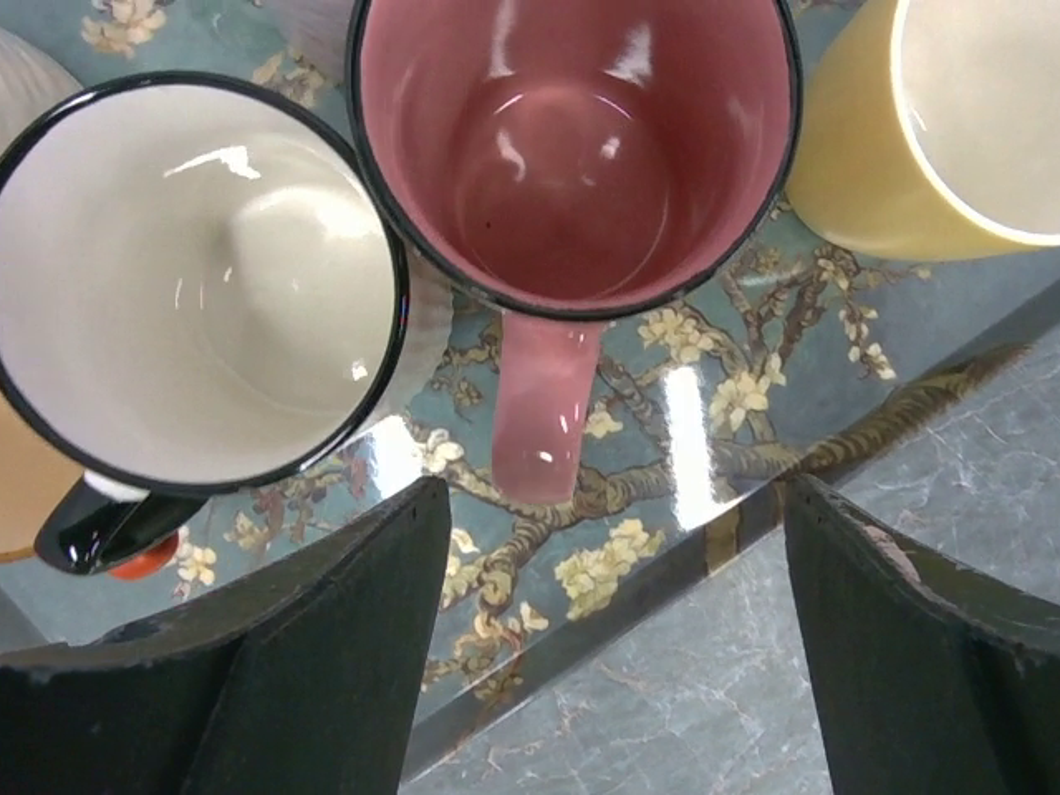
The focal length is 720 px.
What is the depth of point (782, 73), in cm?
14.2
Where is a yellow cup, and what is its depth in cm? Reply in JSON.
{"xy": [1007, 116], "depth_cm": 22.4}
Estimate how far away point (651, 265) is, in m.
0.238
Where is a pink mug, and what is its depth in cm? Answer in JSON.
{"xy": [573, 125], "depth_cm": 23.9}
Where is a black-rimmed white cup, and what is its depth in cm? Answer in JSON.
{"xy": [189, 280], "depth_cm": 22.0}
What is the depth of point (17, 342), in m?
0.150
